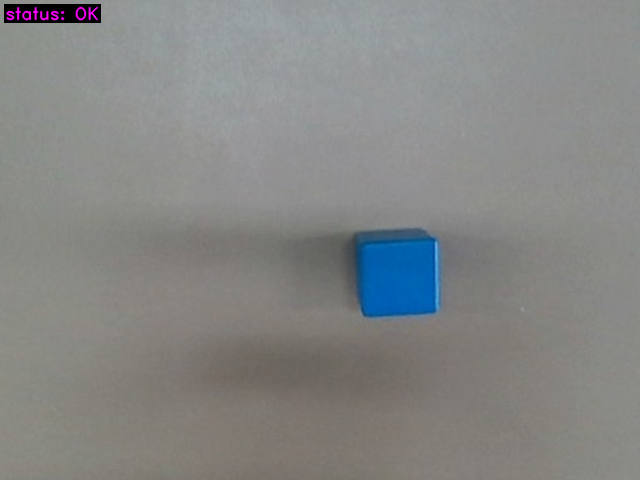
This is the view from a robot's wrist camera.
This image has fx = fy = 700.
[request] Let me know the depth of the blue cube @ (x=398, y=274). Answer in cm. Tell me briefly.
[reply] Roughly 44.9 cm from the viewpoint.
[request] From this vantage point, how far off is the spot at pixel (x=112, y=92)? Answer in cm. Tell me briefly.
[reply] Approximately 46.8 cm.
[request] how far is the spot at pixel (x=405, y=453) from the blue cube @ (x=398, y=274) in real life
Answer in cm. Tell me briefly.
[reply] About 15.6 cm.
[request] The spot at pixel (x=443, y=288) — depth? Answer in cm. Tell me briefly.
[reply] About 49.7 cm.
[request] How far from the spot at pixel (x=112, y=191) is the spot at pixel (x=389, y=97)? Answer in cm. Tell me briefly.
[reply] About 19.9 cm apart.
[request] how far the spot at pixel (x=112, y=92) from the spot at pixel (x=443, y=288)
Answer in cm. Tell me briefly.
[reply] Straight line: 26.4 cm.
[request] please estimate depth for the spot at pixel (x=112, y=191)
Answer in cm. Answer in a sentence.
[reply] It's roughly 47.9 cm from the lens.
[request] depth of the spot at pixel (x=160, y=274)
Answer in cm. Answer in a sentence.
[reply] It's about 49.0 cm away.
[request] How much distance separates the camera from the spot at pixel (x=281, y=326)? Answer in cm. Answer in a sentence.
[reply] The camera is 49.9 cm from the spot at pixel (x=281, y=326).
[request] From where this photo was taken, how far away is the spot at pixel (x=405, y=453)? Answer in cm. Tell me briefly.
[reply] About 51.8 cm from the camera.
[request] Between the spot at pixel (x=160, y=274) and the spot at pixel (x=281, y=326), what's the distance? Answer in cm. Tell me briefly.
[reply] Best guess: 9.3 cm.
